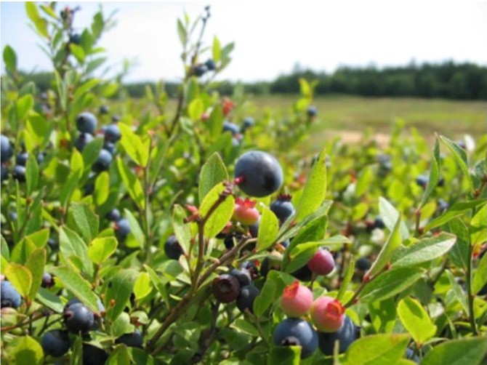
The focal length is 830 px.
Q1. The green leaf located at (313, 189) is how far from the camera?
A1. The camera is 0.178 meters from the green leaf located at (313, 189).

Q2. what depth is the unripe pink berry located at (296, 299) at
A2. Looks like 0.167 meters.

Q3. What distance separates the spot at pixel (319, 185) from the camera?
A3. Around 0.178 meters.

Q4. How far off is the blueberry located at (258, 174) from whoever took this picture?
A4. Maybe 0.180 meters.

